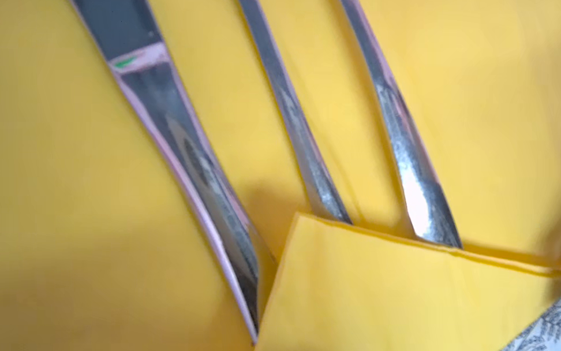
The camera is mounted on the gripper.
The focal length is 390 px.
Prompt: Give me the depth of the spot at (549, 253). Tell me briefly.
Response: 11.5cm.

Prompt: How far does the spot at (229, 238) lie from the point of view of this shot? Tell me briefly.
Response: 9.3cm from the camera.

Prompt: how far the spot at (157, 22) from the spot at (52, 144)
Tell me briefly.
Response: Around 3.1cm, point to point.

Prompt: Is the camera more than 6.9cm away from the spot at (157, 22)?
Response: yep

